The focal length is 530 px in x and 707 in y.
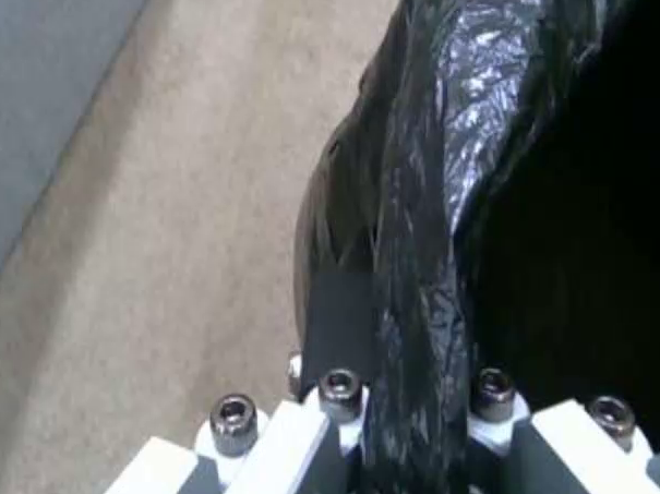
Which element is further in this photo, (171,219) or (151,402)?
(171,219)

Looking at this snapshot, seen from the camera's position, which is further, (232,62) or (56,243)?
(232,62)

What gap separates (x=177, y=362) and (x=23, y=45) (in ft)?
0.84

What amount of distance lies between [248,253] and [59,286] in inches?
7.29

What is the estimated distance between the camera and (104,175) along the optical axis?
1.852 feet

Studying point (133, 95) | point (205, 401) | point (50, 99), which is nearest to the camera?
point (205, 401)

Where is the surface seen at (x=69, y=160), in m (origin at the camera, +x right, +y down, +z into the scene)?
(-0.278, -0.069, 0.573)

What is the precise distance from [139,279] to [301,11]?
297mm

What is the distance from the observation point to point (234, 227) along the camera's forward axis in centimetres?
52.6

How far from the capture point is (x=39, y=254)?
1.752ft

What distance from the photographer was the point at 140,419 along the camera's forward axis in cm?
46.3

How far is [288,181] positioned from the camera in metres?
0.54

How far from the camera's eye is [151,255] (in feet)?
1.72

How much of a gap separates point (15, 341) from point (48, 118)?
16.9 cm

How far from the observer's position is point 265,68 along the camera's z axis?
60.0cm

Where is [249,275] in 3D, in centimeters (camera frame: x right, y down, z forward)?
(-7.5, 2.0, 50.4)

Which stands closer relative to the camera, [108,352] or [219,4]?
[108,352]

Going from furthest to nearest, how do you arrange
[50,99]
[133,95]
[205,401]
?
1. [133,95]
2. [50,99]
3. [205,401]

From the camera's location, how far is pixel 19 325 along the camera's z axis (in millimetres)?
507

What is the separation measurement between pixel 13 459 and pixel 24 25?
0.944 ft

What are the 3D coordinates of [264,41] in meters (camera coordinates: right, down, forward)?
(-0.075, -0.176, 0.614)

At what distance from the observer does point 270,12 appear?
0.63 m
